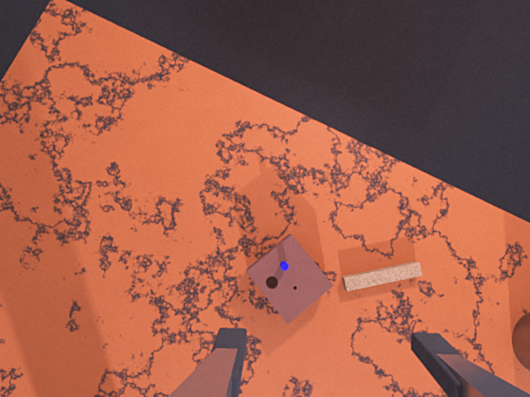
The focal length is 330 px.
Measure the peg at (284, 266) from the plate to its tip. 0.7 inches
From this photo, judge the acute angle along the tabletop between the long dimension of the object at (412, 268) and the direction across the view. 11°
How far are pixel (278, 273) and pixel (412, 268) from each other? 6.6 inches
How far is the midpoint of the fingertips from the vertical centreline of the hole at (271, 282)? 0.8 inches
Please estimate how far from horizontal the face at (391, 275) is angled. 0°
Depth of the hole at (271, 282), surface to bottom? 0.5 inches
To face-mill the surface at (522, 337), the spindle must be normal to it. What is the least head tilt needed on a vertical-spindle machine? 87°
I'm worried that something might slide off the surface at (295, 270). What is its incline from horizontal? 0°
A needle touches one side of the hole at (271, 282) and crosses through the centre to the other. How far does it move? 0.6 inches
